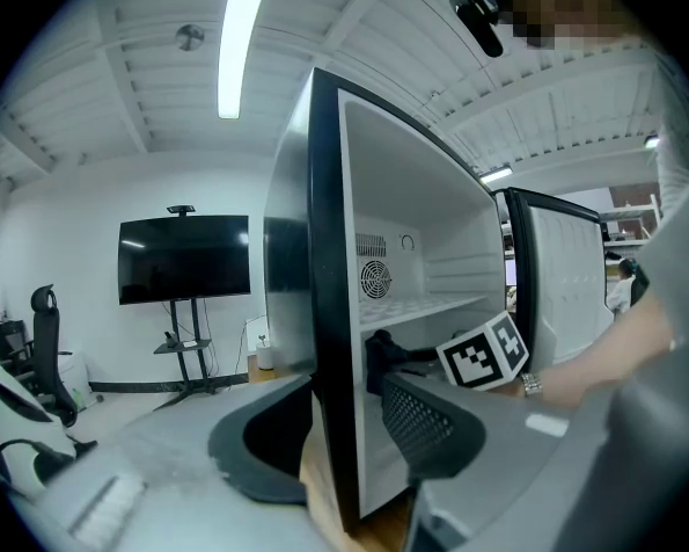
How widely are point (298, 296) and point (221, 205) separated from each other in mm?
2206

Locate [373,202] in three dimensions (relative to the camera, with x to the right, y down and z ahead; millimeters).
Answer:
(53, -136, 308)

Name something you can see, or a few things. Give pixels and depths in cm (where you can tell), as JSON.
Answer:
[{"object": "cloth", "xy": [380, 355], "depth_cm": 26.5}, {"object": "stand", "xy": [182, 351]}]

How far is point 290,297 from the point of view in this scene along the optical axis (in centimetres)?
12.0

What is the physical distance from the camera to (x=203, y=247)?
1234 mm

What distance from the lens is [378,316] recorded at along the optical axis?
7.37 inches

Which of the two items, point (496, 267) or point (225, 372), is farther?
point (225, 372)

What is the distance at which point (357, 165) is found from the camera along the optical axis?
201mm

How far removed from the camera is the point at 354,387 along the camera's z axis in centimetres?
9.3

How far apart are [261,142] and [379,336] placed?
8.354 ft

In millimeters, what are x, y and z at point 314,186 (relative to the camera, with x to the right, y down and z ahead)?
(-18, -55, 101)

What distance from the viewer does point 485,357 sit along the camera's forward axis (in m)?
0.14

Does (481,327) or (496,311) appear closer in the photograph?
(481,327)

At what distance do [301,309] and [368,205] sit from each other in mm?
277

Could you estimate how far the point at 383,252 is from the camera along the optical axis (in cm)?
39.6

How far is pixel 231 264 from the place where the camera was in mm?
1336

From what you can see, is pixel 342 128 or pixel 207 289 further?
pixel 207 289
